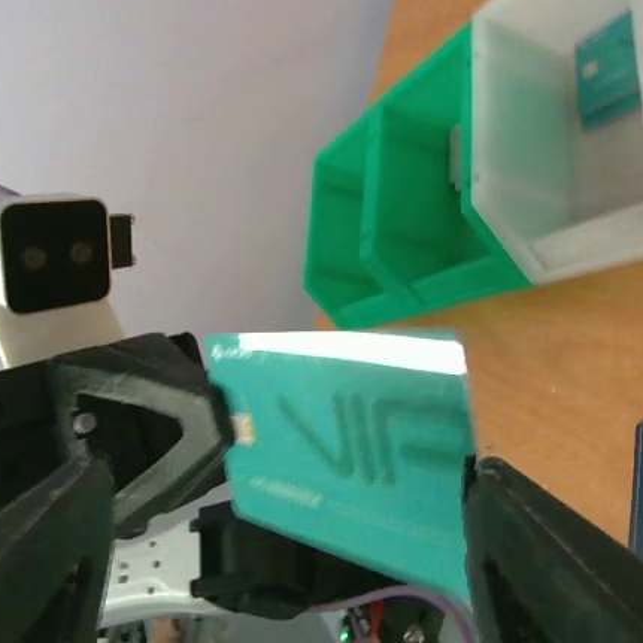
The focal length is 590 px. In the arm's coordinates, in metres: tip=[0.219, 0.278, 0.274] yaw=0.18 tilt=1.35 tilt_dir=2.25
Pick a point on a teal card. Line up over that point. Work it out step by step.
Teal card: pixel (352, 448)
Where the gripper would land: (457, 508)
Gap right in the image ≈ -0.020 m
Gap up in the image ≈ 0.016 m
Image right, in the arm's axes = (cos(yaw), sin(yaw)) = (cos(0.18), sin(0.18)) = (0.984, 0.179)
Image up, in the arm's axes = (-sin(yaw), cos(yaw)) = (-0.179, 0.984)
Move = gap right × image right + gap up × image up = -0.020 × (0.984, 0.179) + 0.016 × (-0.179, 0.984) = (-0.023, 0.012) m
New position = tip + move = (0.219, 0.278) + (-0.023, 0.012) = (0.196, 0.290) m
Distance to move = √((-0.023)² + 0.012²) = 0.026 m
Lined up before the move (within 0.02 m)? 0.026 ≥ 0.02, so no
